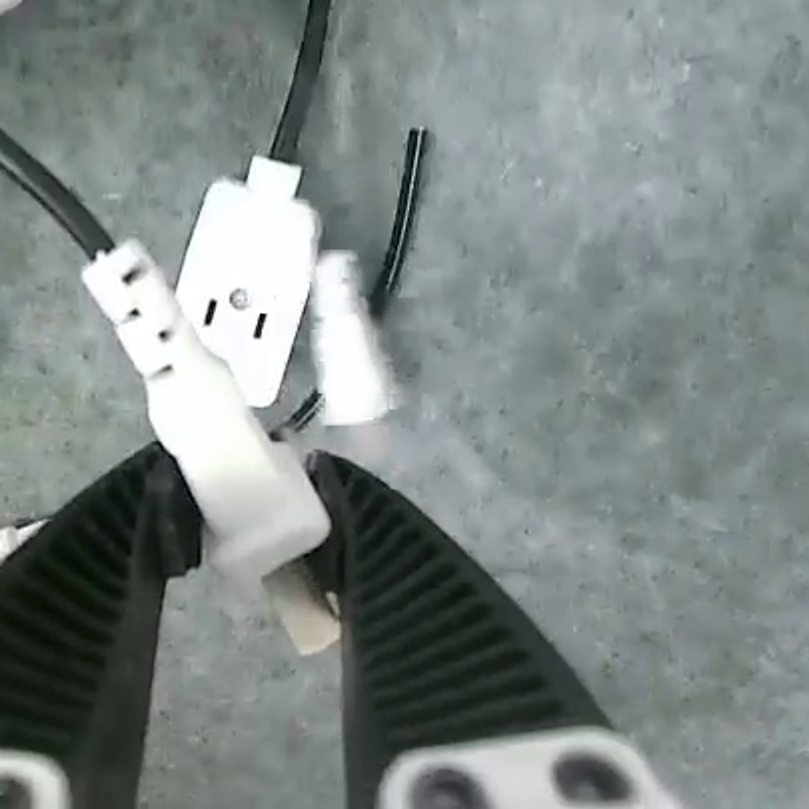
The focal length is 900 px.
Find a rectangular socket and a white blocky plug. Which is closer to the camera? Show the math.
Rectangular socket: pixel (250, 282), depth: about 20.6 cm
White blocky plug: pixel (196, 410), depth: about 11.9 cm
Comparison: 11.9 < 20.6
Answer: white blocky plug
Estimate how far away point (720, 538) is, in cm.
25.6
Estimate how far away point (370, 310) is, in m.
0.228
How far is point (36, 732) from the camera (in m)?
0.079
